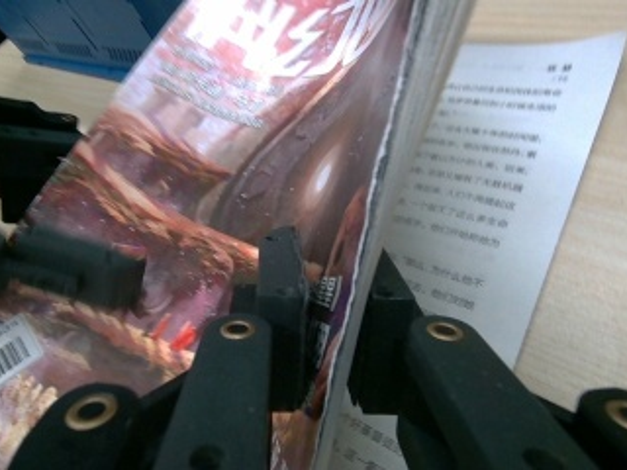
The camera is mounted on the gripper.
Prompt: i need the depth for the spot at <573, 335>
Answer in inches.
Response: 4.8

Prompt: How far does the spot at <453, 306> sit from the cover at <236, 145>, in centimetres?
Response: 10.0

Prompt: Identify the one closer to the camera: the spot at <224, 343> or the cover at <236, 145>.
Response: spot at <224, 343>

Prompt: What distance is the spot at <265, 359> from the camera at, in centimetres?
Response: 6.3

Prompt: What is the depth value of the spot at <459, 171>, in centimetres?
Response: 16.4

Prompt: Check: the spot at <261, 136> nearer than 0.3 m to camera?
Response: yes

